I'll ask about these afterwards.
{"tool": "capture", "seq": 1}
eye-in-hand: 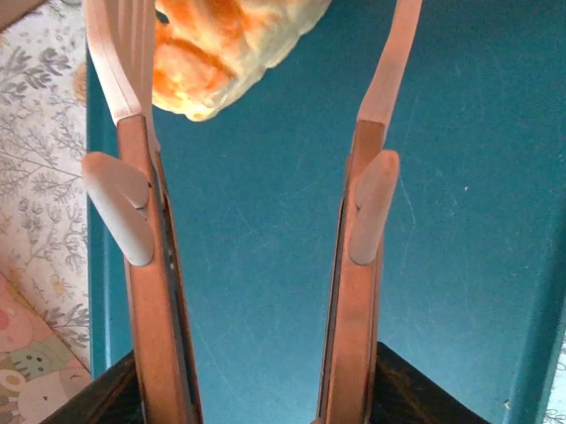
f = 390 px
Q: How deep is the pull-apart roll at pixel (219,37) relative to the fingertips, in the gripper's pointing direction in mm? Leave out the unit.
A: 118
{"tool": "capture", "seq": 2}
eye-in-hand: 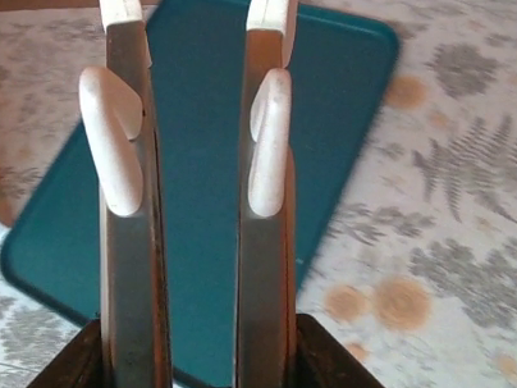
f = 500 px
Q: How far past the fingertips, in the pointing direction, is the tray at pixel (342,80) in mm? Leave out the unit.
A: 393
